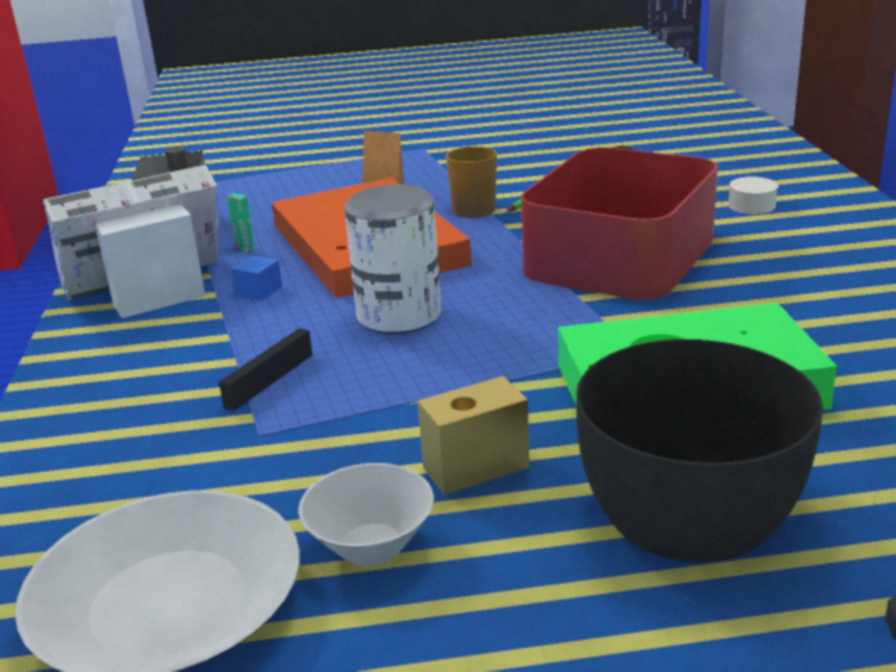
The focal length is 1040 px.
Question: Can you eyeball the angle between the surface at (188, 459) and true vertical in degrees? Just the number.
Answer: 90

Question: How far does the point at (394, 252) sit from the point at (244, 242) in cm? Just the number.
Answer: 26.8

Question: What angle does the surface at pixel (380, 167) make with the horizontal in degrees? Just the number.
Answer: 72

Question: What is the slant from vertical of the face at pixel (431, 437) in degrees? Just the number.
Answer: 0

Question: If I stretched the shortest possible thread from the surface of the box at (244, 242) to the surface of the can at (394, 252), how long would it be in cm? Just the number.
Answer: 18.9

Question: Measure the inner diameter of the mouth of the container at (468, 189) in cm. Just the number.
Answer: 5.0

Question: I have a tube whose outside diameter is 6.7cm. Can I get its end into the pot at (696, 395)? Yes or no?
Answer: yes

